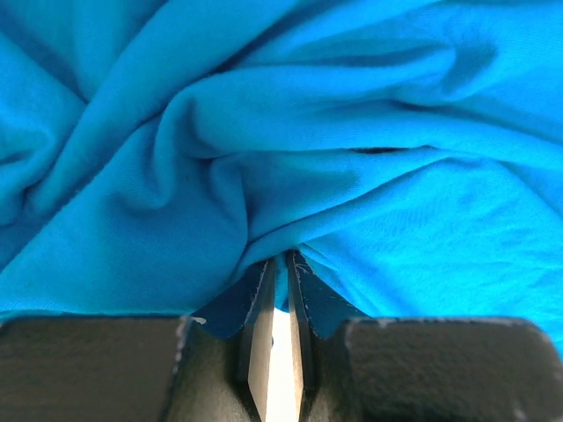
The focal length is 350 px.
Horizontal alignment with the blue cloth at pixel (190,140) requires moving which way, left or right?
left
